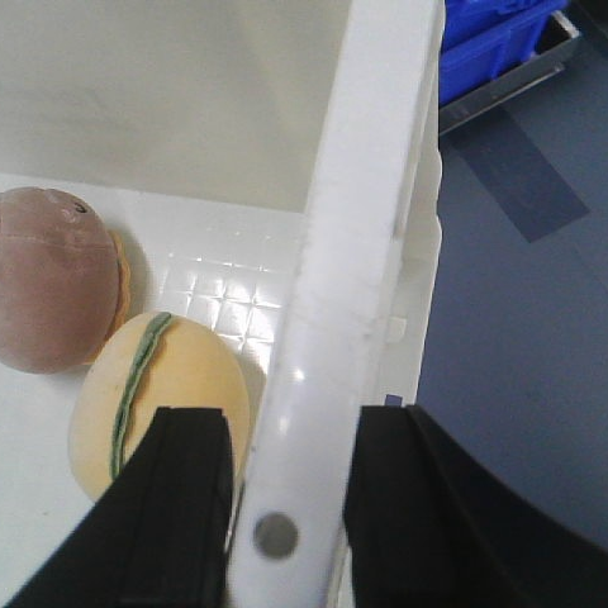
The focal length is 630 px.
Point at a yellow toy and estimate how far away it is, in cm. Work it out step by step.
Pixel: (155, 386)
Edges: (74, 411), (248, 392)
Size in pixels = √((248 - 74)² + (411 - 392)²) = 175 px
Real size ≈ 7.8 cm
Depth = focal length · real size / size in pixels = 630 · 7.8 / 175 = 28.1 cm
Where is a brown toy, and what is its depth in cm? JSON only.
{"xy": [36, 280], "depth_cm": 29.1}
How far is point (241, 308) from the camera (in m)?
0.336
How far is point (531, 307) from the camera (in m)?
1.154
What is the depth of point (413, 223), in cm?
23.7
